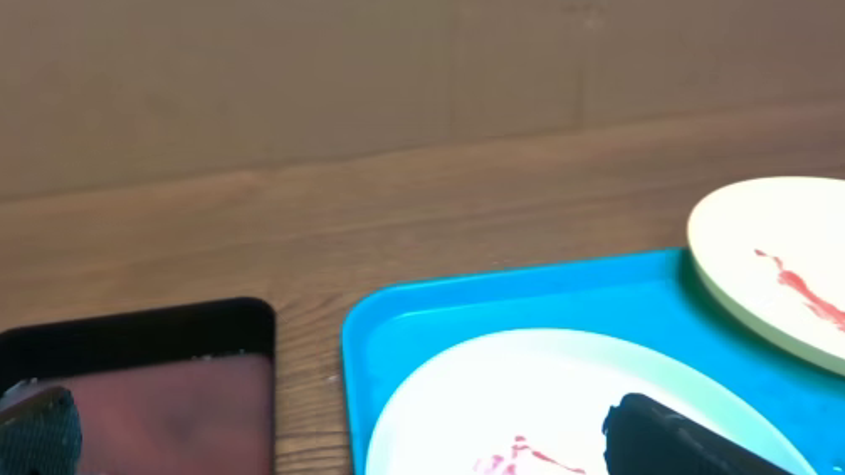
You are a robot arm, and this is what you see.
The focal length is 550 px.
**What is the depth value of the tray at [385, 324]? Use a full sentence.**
The tray at [385, 324] lies at roughly 36.4 cm from the camera.

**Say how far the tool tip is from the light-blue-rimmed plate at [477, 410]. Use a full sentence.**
Right now, the light-blue-rimmed plate at [477, 410] is 22.0 cm from the gripper tips.

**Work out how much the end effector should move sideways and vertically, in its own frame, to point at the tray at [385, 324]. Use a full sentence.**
Aligning the claw with the tray at [385, 324] in the tool frame takes 2.7 cm to the right and 14.8 cm down.

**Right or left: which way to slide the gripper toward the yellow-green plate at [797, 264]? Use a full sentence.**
To center on the yellow-green plate at [797, 264], the arm must translate right.

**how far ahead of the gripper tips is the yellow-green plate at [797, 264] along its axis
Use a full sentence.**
The remaining forward travel before the fingers are even with the yellow-green plate at [797, 264] is 23.6 cm.

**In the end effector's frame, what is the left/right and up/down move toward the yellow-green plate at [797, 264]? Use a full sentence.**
The in-plane displacement from the gripper axis to the yellow-green plate at [797, 264] amounts to 29.6 cm to the right and 10.7 cm down.

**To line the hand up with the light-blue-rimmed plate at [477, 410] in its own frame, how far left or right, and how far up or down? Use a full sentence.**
In the gripper's own frame, pointing the fingers straight at the light-blue-rimmed plate at [477, 410] calls for a shift of 7.2 cm to the right and 14.6 cm down.

